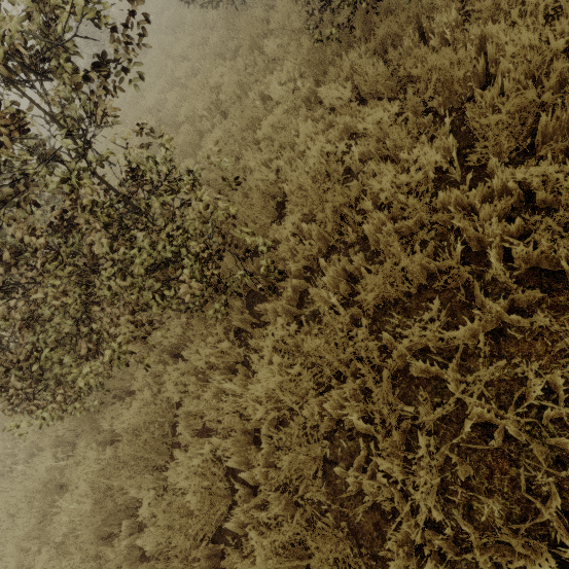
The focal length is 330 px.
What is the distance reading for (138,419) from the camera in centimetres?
427

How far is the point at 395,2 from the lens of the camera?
514 cm

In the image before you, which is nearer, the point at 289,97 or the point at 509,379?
the point at 509,379

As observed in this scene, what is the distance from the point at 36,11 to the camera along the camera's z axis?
7.55 feet

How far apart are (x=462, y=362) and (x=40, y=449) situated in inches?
287

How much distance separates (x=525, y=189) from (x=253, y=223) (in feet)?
10.3

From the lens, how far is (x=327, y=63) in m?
5.20

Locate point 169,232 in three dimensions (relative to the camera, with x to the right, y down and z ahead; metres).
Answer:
(-1.09, -0.49, 3.06)

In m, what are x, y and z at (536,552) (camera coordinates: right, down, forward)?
(1.52, 1.62, 2.04)

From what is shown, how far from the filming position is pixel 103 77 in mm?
2629

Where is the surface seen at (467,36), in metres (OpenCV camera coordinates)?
(2.09, -2.84, 3.84)

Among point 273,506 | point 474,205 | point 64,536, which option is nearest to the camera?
point 273,506

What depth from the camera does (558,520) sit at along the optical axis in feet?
6.89

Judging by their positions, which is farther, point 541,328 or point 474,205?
point 474,205

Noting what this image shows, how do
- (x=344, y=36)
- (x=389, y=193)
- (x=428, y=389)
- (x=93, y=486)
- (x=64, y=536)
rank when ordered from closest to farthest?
1. (x=428, y=389)
2. (x=389, y=193)
3. (x=93, y=486)
4. (x=64, y=536)
5. (x=344, y=36)

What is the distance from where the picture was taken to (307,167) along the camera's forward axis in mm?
4110

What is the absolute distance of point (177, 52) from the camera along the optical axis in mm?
9843

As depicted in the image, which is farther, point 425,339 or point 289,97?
point 289,97

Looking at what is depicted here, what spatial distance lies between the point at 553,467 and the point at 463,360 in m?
0.86

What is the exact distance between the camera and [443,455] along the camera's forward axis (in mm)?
2543

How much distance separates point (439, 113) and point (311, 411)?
366cm

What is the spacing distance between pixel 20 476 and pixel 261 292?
5.46 m

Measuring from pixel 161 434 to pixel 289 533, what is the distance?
7.18ft
